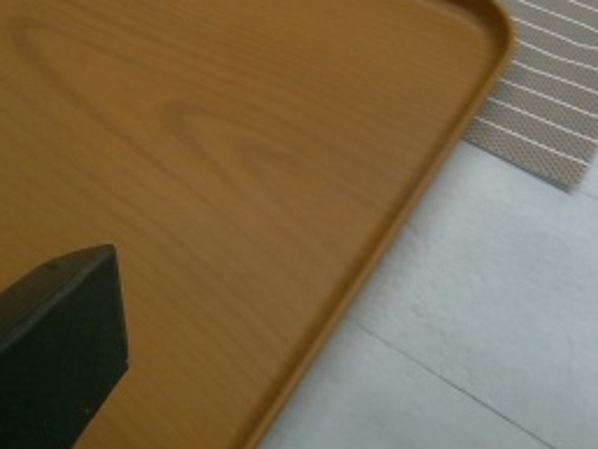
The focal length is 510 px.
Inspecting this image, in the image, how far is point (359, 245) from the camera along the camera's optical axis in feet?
0.603

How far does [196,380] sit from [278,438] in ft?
0.106

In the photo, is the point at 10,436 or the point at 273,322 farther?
the point at 273,322

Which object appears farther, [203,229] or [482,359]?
[203,229]

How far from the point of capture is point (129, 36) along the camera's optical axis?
241mm

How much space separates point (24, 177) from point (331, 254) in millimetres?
128

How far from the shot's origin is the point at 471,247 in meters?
0.184

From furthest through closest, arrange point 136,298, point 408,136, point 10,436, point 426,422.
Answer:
point 408,136 > point 136,298 > point 426,422 > point 10,436

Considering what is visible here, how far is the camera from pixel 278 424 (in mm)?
161

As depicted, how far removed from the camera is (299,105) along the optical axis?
0.705 ft

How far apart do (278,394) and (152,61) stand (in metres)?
0.158

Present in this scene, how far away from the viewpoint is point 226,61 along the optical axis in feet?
0.751

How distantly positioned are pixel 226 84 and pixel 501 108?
11.8 centimetres

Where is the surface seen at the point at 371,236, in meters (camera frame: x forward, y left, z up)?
(0.185, -0.027, -0.004)

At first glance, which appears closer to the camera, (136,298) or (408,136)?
(136,298)

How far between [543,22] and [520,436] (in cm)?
18.4

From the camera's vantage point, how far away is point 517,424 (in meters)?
0.156

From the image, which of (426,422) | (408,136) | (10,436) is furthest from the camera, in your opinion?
(408,136)

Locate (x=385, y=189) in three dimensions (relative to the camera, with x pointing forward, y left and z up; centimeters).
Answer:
(19.3, -3.3, 1.3)

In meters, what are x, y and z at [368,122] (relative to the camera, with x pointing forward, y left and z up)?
(0.209, -0.029, 0.042)

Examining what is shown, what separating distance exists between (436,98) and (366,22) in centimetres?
5.3

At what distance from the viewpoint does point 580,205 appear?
18.9 cm

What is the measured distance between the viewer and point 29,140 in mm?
217
